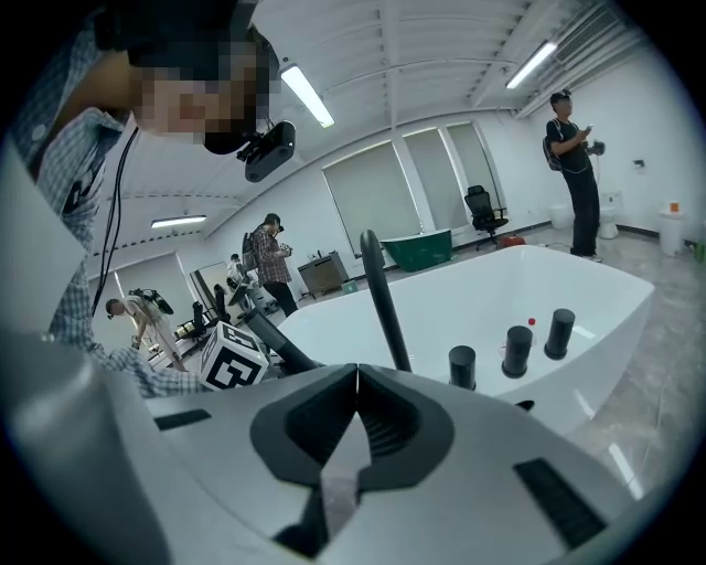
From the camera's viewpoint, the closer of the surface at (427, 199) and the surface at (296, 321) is the surface at (296, 321).
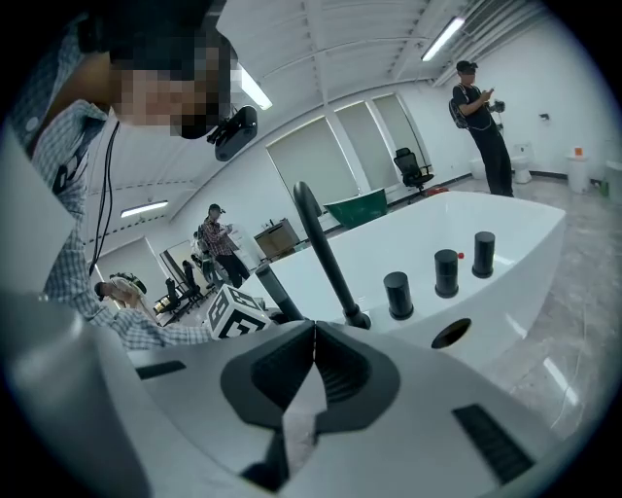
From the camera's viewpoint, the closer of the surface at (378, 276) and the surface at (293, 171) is the surface at (378, 276).
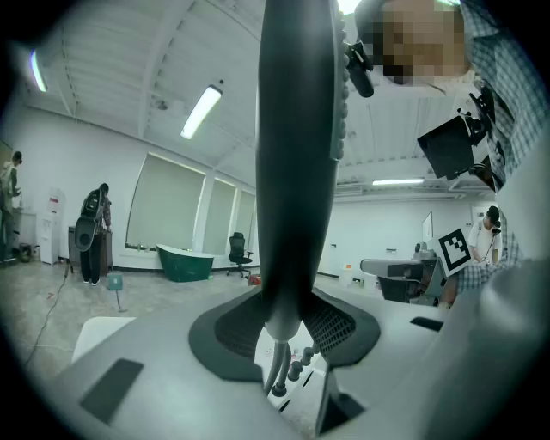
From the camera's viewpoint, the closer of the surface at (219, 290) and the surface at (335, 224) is the surface at (219, 290).
